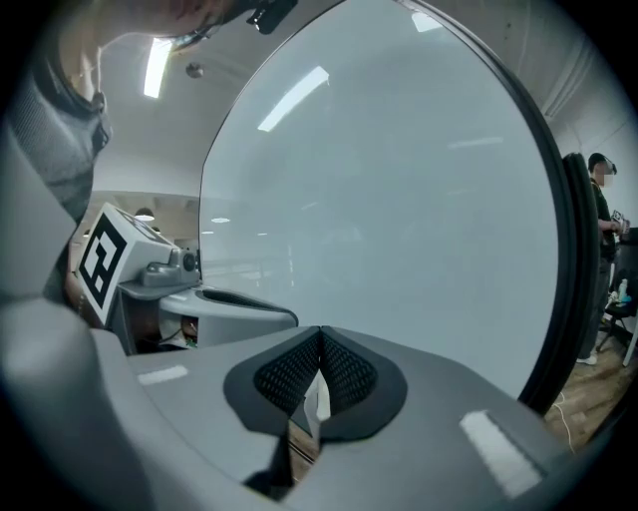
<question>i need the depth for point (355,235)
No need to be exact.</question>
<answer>160 mm</answer>
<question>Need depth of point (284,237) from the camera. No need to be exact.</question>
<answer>242 mm</answer>
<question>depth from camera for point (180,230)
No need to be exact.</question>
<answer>2915 mm</answer>
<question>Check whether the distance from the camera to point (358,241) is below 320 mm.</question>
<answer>Yes</answer>
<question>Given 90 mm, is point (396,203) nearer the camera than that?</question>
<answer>No</answer>
